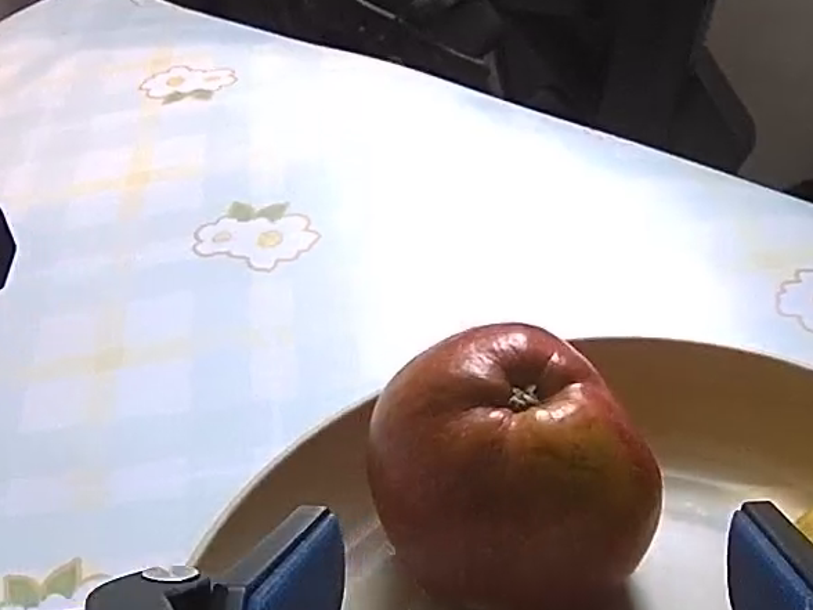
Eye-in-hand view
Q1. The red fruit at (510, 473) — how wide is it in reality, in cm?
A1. The width across the red fruit at (510, 473) works out to 5.7 centimeters.

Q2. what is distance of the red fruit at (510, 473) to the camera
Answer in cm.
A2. The photo places the red fruit at (510, 473) at a depth of 20.0 centimeters.

